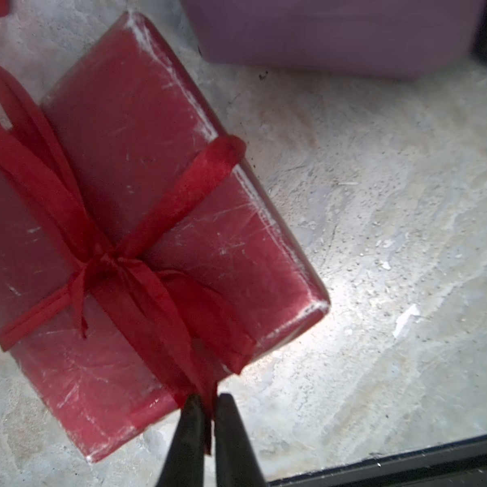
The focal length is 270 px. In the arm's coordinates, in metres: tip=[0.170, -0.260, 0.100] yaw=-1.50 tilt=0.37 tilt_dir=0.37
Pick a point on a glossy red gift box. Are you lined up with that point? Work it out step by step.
Glossy red gift box: at (128, 127)
Going straight down, the gripper lands at: (208, 403)
Gap right in the image ≈ -0.033 m
Gap up in the image ≈ 0.093 m
Image right, in the arm's axes = (cos(yaw), sin(yaw)) = (cos(-1.50), sin(-1.50)) = (0.071, -0.997)
Image up, in the arm's axes = (-sin(yaw), cos(yaw)) = (0.997, 0.071)
Move = gap right · image right + gap up · image up = -0.033 · (0.071, -0.997) + 0.093 · (0.997, 0.071) = (0.090, 0.040) m
New position = tip + move = (0.170, -0.260) + (0.090, 0.040) = (0.260, -0.220) m
Distance to move = √(0.090² + 0.040²) = 0.098 m
Lined up (within 0.02 m)? 0.098 ≥ 0.02, so no
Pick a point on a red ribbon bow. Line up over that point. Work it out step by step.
Red ribbon bow: at (109, 260)
Going straight down, the gripper lands at: (208, 403)
Gap right in the image ≈ -0.040 m
Gap up in the image ≈ 0.045 m
Image right, in the arm's axes = (cos(yaw), sin(yaw)) = (cos(-1.50), sin(-1.50)) = (0.071, -0.997)
Image up, in the arm's axes = (-sin(yaw), cos(yaw)) = (0.997, 0.071)
Move = gap right · image right + gap up · image up = -0.040 · (0.071, -0.997) + 0.045 · (0.997, 0.071) = (0.042, 0.043) m
New position = tip + move = (0.170, -0.260) + (0.042, 0.043) = (0.212, -0.217) m
Distance to move = √(0.042² + 0.043²) = 0.060 m
Already lined up (within 0.02 m)? 0.060 ≥ 0.02, so no
